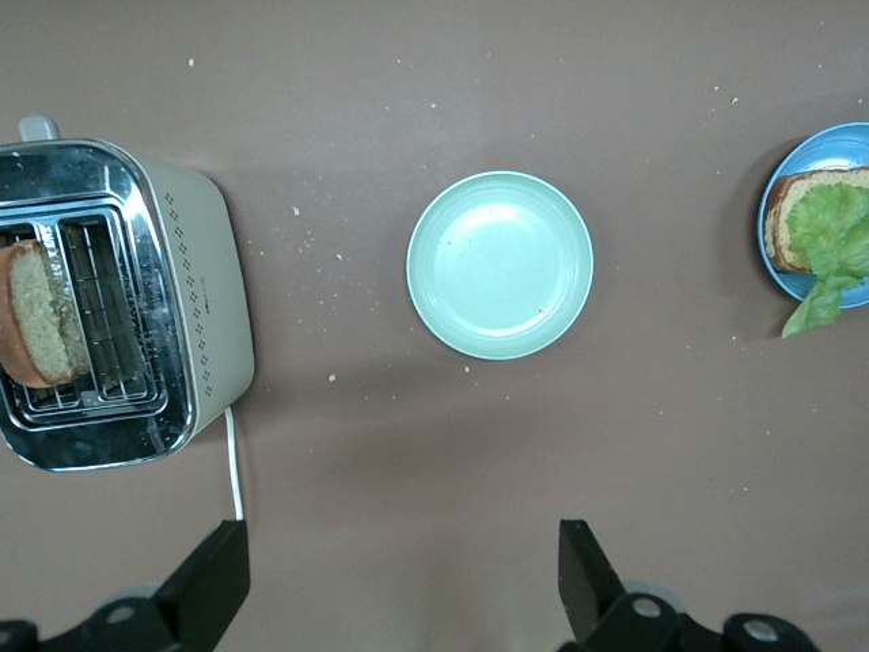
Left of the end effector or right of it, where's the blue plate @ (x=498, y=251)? Right
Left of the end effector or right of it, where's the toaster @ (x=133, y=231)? Left
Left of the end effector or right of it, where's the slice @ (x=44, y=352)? Left
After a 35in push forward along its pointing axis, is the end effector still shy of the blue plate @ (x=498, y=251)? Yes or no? No
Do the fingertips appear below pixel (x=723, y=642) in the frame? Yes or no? No
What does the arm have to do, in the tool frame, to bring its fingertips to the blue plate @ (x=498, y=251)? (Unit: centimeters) Right: 7.5cm, up: 11.3cm, forward: 41.7cm
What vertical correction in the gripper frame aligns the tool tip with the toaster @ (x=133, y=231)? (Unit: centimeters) Up: 11.6cm
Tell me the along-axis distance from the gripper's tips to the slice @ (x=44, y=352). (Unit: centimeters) About 20.4cm
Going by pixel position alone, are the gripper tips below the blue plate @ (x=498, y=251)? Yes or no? Yes
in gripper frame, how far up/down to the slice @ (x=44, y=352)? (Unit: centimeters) Up: 3.0cm
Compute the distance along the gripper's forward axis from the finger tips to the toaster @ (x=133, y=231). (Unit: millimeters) About 225mm
